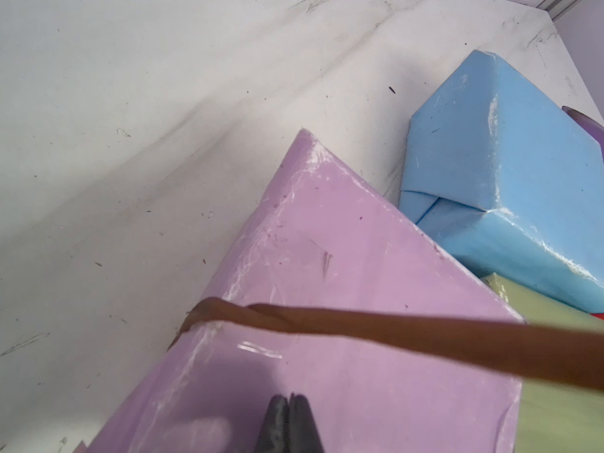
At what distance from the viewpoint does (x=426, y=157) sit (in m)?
0.237

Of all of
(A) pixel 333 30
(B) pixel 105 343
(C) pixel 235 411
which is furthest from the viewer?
(A) pixel 333 30

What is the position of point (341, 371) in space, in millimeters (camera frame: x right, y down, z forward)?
(13, 44, 107)

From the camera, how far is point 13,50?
168 millimetres

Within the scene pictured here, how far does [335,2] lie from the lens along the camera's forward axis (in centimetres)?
30.5

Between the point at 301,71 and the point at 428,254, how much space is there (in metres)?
0.179

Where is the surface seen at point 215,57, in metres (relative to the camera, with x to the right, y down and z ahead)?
(-0.060, -0.108, 0.224)

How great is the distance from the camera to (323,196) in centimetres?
12.2

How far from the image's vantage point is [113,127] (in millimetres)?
179

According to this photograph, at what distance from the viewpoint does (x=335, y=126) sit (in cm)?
25.6

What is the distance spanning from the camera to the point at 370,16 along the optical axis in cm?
32.3

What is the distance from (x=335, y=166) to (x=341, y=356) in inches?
2.56

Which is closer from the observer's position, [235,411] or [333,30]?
[235,411]

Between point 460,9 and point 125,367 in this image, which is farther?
point 460,9

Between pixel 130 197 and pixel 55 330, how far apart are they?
6.7 cm

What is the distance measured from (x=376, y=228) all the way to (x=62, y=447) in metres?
0.152

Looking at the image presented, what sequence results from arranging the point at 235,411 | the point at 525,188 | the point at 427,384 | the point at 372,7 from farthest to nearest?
the point at 372,7, the point at 525,188, the point at 427,384, the point at 235,411

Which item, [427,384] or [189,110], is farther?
[189,110]

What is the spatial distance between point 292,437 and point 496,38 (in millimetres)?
521

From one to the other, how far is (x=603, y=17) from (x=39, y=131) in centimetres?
78.7

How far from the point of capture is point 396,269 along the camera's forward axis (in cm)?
13.0

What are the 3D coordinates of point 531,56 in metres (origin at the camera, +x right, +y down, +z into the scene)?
(0.322, -0.224, 0.471)

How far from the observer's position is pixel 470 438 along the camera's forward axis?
0.123 metres
